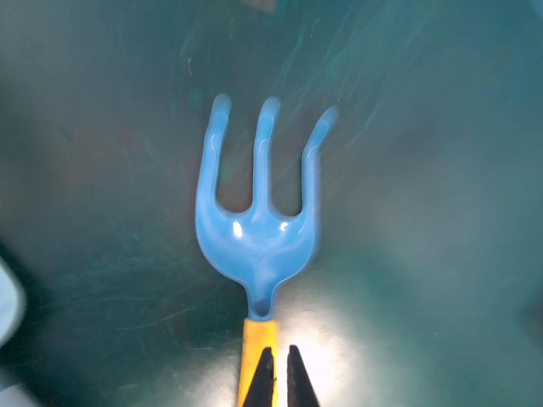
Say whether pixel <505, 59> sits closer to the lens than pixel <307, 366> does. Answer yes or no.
no
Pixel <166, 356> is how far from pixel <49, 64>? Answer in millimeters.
about 160 mm
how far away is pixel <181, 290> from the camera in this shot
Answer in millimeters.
about 125 mm
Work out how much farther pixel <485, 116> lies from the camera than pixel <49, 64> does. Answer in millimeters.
about 39 mm
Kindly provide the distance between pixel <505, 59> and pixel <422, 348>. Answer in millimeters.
about 222 mm
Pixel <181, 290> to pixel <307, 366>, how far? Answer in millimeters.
about 82 mm
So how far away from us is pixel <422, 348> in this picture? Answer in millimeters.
about 139 mm
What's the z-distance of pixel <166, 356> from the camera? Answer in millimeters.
about 120 mm
